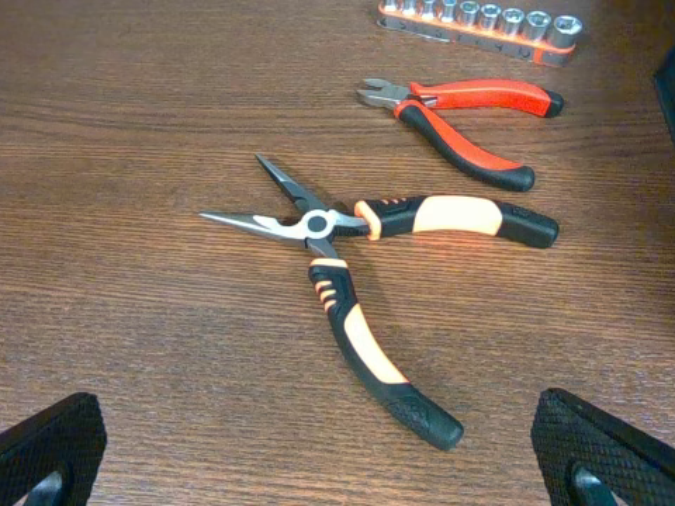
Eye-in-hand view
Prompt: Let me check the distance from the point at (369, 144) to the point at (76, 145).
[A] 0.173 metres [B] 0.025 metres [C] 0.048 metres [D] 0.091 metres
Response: A

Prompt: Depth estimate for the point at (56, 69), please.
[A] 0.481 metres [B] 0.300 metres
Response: B

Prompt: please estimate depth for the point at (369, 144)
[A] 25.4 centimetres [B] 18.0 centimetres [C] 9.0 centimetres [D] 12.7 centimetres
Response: A

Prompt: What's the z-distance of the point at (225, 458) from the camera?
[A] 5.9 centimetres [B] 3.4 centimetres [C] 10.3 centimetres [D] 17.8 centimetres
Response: D

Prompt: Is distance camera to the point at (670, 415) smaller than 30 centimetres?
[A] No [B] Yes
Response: B

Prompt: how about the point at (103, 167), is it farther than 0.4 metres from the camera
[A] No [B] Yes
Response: A

